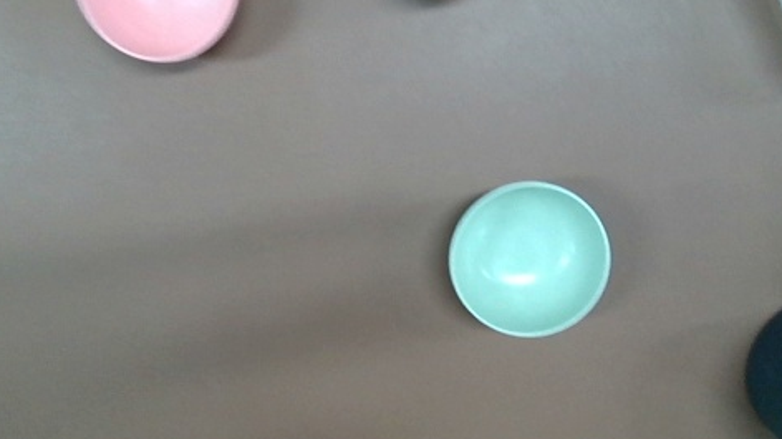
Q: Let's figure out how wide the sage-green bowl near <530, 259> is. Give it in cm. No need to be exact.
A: approximately 14 centimetres
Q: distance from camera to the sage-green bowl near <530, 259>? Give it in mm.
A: approximately 594 millimetres
